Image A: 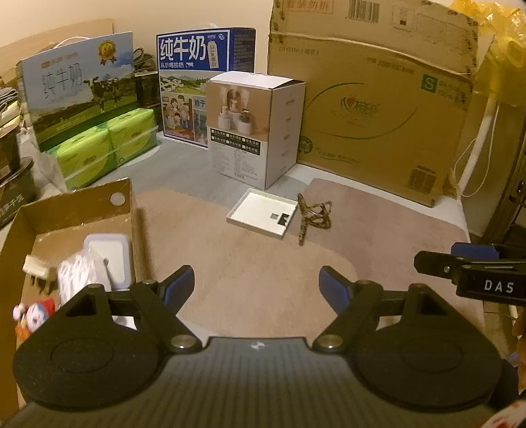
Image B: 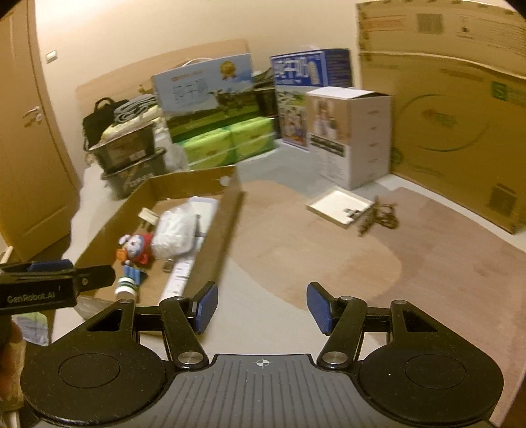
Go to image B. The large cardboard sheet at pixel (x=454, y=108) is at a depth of 288 mm.
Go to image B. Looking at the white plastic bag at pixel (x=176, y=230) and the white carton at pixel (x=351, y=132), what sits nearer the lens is the white plastic bag.
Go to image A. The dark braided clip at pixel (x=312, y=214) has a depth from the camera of 396 mm.
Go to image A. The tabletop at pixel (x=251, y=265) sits 312 mm from the camera.
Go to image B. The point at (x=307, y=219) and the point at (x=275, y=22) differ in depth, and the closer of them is the point at (x=307, y=219).
